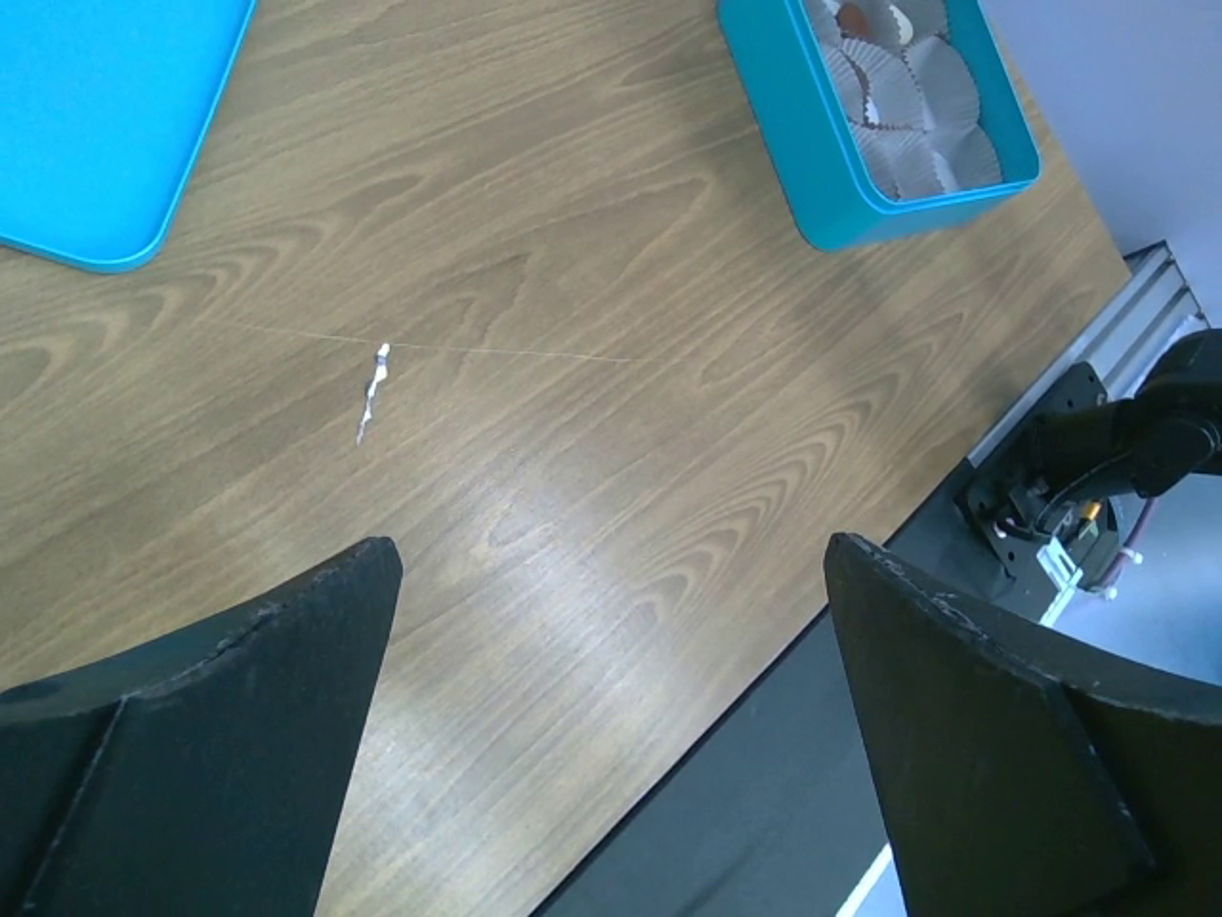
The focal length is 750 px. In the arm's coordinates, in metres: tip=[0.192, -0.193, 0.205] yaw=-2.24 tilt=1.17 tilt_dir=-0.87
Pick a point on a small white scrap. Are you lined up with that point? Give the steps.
Small white scrap: at (384, 352)
Where the gripper would land, going straight down: (411, 607)
Gap right in the picture ≈ -0.020 m
Gap up in the picture ≈ 0.116 m
Picture right, in the arm's axes = (cos(yaw), sin(yaw)) = (cos(-2.24), sin(-2.24)) = (-0.620, -0.784)
Picture up, in the arm's axes = (-sin(yaw), cos(yaw)) = (0.784, -0.620)
Move = gap right × picture right + gap up × picture up = -0.020 × (-0.620, -0.784) + 0.116 × (0.784, -0.620) = (0.103, -0.056) m
Target = tip + move = (0.192, -0.193) + (0.103, -0.056) = (0.295, -0.249) m
Distance to move = √(0.103² + (-0.056)²) = 0.117 m
Lined up (within 0.02 m)? 0.117 ≥ 0.02, so no
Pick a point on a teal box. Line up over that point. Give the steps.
Teal box: at (837, 205)
Where the gripper would land, going straight down: (411, 607)
Gap right in the picture ≈ 0.229 m
Gap up in the picture ≈ 0.241 m
Picture right, in the arm's axes = (cos(yaw), sin(yaw)) = (cos(-2.24), sin(-2.24)) = (-0.620, -0.784)
Picture up, in the arm's axes = (-sin(yaw), cos(yaw)) = (0.784, -0.620)
Move = gap right × picture right + gap up × picture up = 0.229 × (-0.620, -0.784) + 0.241 × (0.784, -0.620) = (0.047, -0.329) m
Target = tip + move = (0.192, -0.193) + (0.047, -0.329) = (0.239, -0.522) m
Distance to move = √(0.047² + (-0.329)²) = 0.332 m
Already lined up (within 0.02 m)? 0.332 ≥ 0.02, so no
